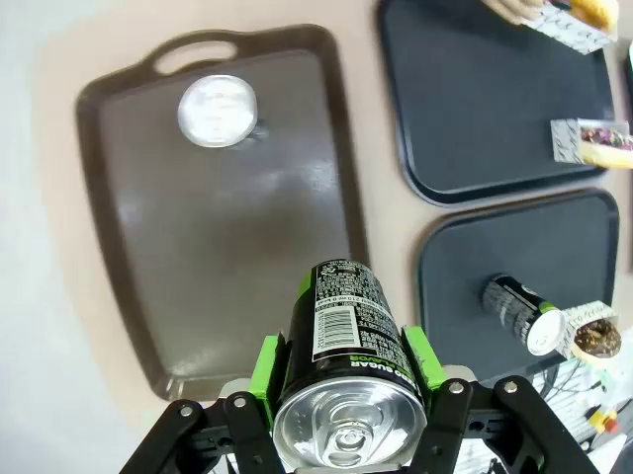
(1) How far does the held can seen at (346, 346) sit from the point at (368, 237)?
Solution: Roughly 28.1 cm in a straight line.
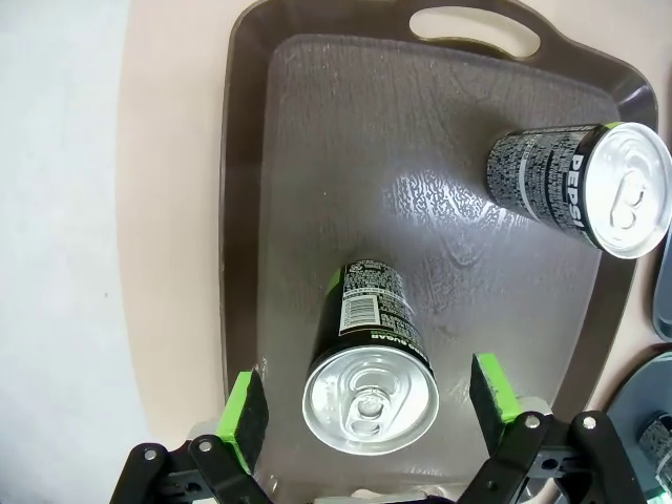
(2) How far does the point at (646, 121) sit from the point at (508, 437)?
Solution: Roughly 25.3 cm in a straight line.
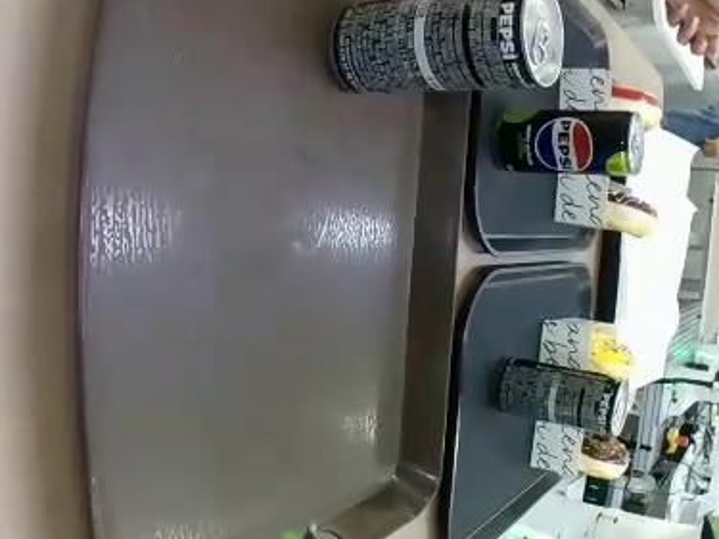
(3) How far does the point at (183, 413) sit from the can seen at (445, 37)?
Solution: Roughly 21.4 cm in a straight line.
